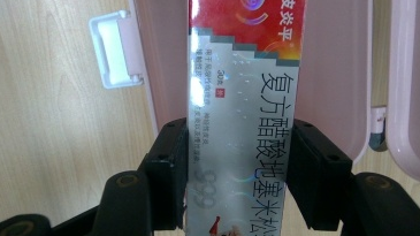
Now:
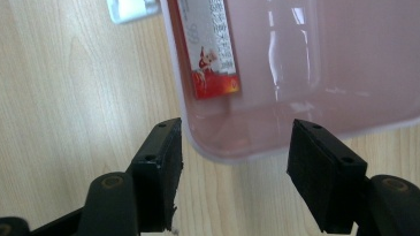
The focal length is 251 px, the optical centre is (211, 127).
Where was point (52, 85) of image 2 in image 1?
[41, 117]
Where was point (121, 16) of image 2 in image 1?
[111, 82]
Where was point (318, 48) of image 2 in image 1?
hidden
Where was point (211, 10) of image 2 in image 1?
[188, 59]
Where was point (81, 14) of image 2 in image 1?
[70, 55]
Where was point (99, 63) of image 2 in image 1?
[86, 98]
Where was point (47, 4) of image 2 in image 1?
[39, 45]
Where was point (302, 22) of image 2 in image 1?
hidden
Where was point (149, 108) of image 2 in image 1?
[131, 138]
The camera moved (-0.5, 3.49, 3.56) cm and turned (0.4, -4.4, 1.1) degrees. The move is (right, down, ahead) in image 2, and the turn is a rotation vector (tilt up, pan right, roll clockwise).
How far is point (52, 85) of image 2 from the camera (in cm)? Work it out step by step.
Match in image 1: (41, 117)
Lens distortion: small
Corrected for the turn = (41, 117) rotated by (-0.4, 4.4, -1.1) degrees = (68, 122)
Shift in y = 122 − 85 = 37 px
Pixels from centre = 122 − 127 = -5 px
Depth = (focal length × move down − pixels from centre × move ahead) ÷ shift = (251 × 3.49 − (-5) × 3.56) ÷ 37 = (875.99 − (-17.8)) ÷ 37 = 893.79 ÷ 37 = 24.2 cm
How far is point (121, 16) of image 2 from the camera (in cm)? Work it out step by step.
Match in image 1: (111, 82)
Lens distortion: small
Corrected for the turn = (111, 82) rotated by (-0.4, 4.4, -1.1) degrees = (132, 87)
Shift in y = 87 − 16 = 71 px
Pixels from centre = 87 − 127 = -40 px
Depth = (focal length × move down − pixels from centre × move ahead) ÷ shift = (251 × 3.49 − (-40) × 3.56) ÷ 71 = (875.99 − (-142.4)) ÷ 71 = 1018.39 ÷ 71 = 14.3 cm
